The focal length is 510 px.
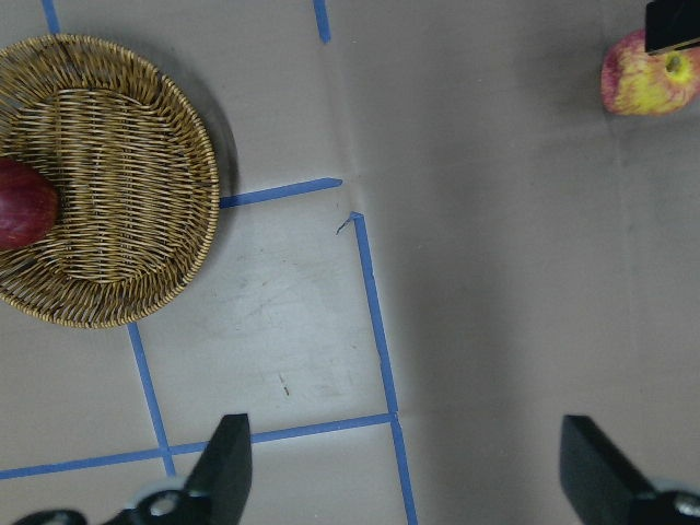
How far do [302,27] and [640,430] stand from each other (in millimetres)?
491

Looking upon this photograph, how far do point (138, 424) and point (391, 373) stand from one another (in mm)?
257

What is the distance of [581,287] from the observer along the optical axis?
46.8 cm

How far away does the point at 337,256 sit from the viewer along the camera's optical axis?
1.544 feet

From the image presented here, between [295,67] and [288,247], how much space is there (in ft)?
0.526

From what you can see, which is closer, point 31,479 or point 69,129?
point 69,129

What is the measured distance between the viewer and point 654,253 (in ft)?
1.514

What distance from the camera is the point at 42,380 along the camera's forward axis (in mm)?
499

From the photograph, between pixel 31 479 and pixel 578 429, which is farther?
pixel 31 479

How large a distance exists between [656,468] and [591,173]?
299 millimetres

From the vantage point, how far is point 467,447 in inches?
19.56

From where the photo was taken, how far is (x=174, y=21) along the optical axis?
1.449 ft

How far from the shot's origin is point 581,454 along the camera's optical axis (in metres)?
0.132

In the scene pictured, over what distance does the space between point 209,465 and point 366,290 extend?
14.13 inches

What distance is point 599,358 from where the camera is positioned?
47.9 cm

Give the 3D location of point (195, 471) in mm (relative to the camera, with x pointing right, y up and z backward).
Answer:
(-37, -49, -117)

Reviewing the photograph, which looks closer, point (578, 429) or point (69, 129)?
point (578, 429)

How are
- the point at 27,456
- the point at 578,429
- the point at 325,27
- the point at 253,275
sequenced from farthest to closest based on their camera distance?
the point at 27,456, the point at 253,275, the point at 325,27, the point at 578,429

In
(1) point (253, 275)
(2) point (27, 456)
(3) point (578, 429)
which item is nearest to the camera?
(3) point (578, 429)

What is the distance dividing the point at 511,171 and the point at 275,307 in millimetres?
251

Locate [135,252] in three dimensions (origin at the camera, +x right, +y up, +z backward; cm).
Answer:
(-20.4, 0.9, -47.0)

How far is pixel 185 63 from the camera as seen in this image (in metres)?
0.447

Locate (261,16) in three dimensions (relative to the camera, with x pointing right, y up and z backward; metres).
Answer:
(-0.081, 0.212, -0.439)
